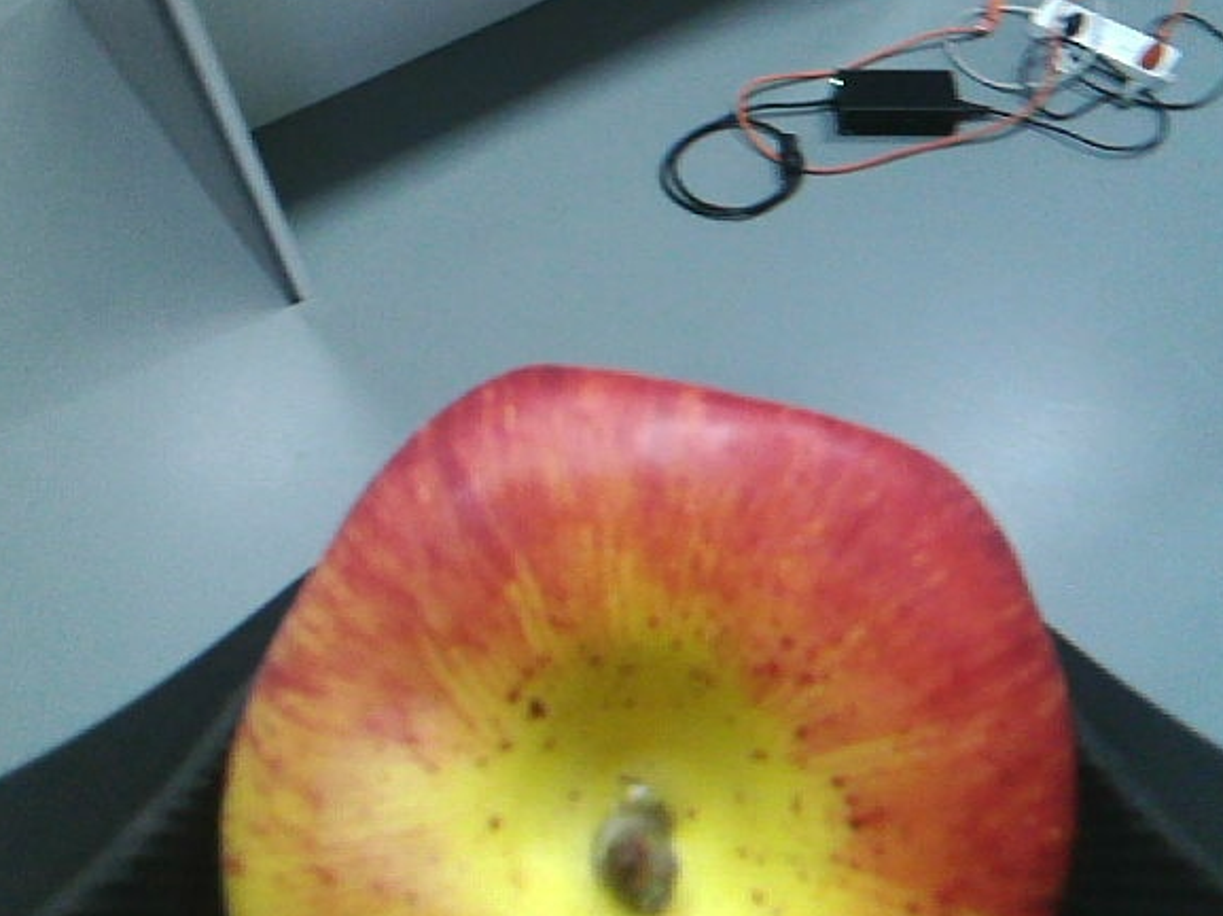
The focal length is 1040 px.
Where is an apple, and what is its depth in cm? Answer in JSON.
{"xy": [658, 647], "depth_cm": 7.8}
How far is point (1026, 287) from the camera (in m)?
1.398
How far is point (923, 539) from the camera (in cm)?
8.1
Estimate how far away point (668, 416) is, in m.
0.085
